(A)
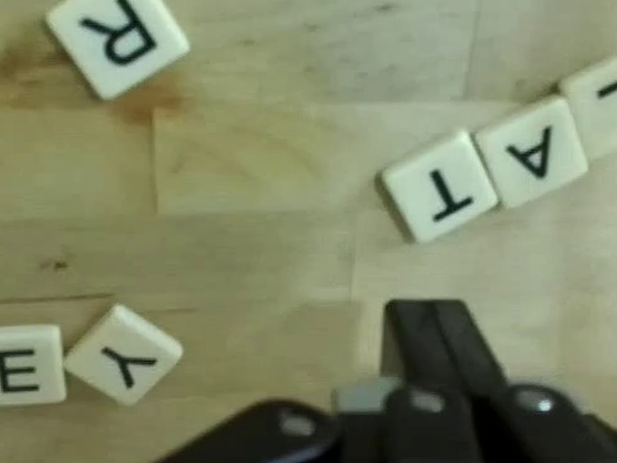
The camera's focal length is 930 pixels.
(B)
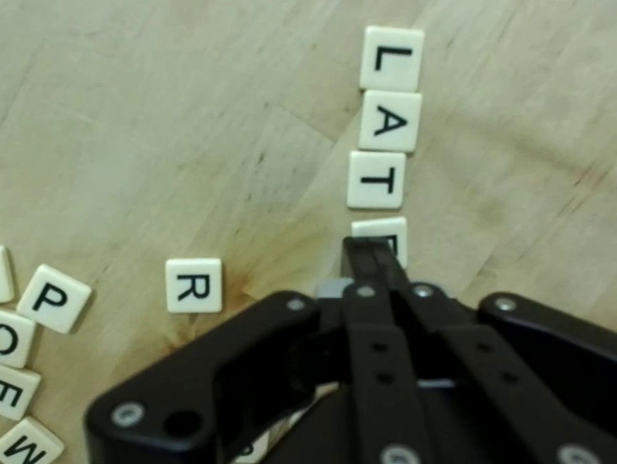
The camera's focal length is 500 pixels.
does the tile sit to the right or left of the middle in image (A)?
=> Right
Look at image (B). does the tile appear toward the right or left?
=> Left
